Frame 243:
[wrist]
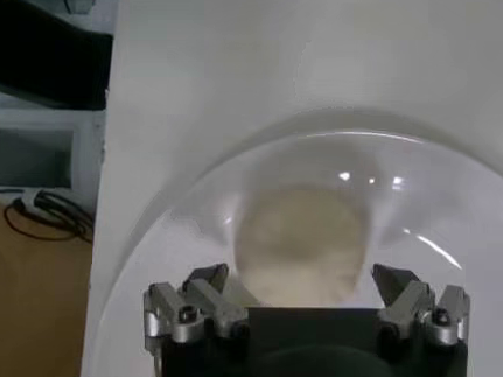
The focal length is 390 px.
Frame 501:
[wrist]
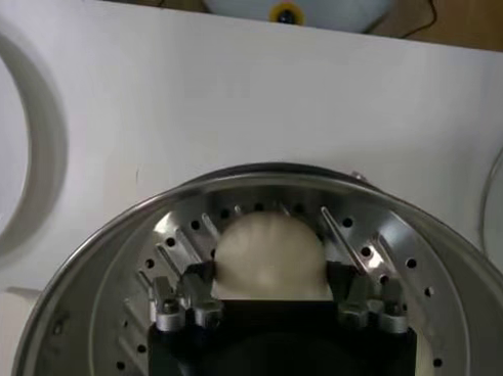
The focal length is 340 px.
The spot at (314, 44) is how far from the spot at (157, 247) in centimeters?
27.6

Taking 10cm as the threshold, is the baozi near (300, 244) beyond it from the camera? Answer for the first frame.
Yep.

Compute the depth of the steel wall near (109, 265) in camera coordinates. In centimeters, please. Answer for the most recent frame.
23.2

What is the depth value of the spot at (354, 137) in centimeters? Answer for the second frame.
38.1

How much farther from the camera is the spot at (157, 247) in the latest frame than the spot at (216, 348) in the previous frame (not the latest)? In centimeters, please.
10.1

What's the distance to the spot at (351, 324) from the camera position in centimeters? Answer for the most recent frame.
15.0

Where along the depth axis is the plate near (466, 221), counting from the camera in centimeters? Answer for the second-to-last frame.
23.6

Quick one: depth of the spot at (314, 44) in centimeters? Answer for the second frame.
37.5

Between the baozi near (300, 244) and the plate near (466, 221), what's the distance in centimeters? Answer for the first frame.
10.9

